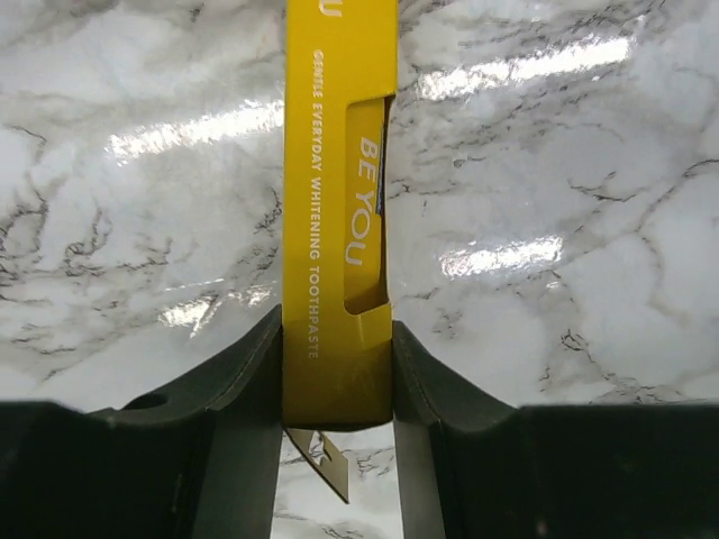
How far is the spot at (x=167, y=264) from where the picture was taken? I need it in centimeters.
About 19.8 centimeters from the camera.
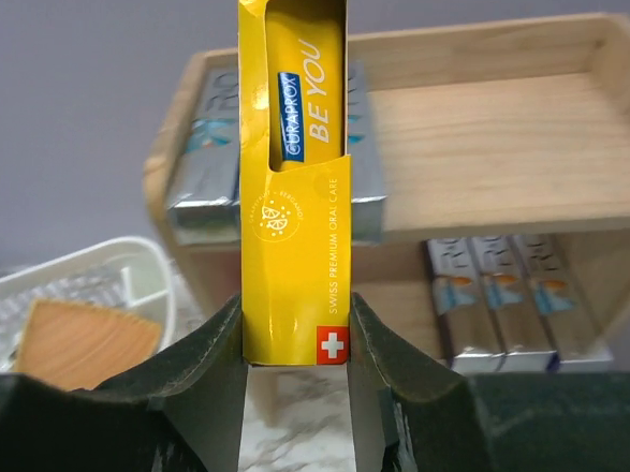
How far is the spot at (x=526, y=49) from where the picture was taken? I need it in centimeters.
About 39.8 centimeters from the camera.
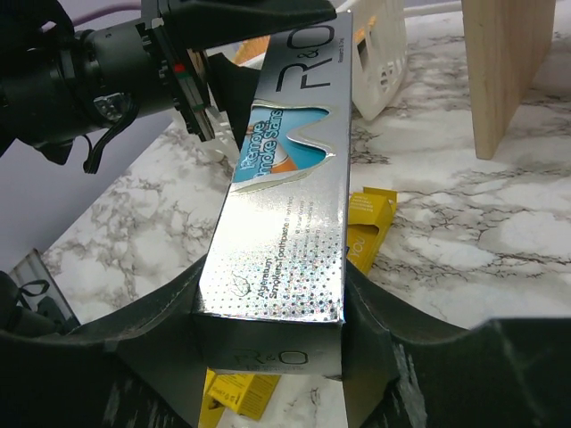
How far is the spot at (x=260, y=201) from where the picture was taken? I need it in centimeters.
About 12.9 centimeters from the camera.
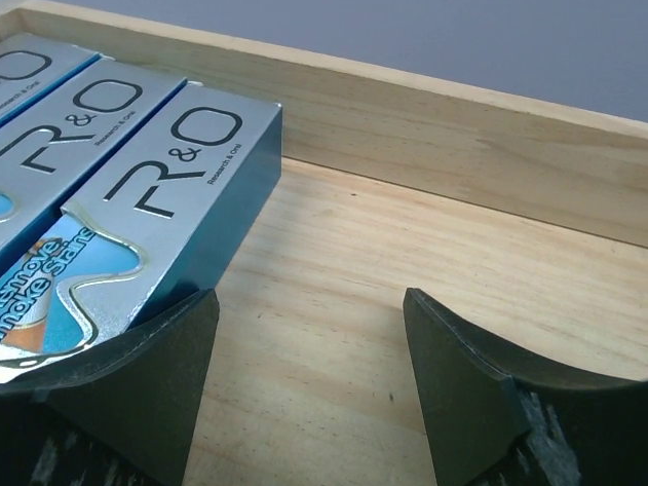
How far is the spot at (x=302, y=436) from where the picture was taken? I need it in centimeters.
About 12.7 centimeters from the camera.
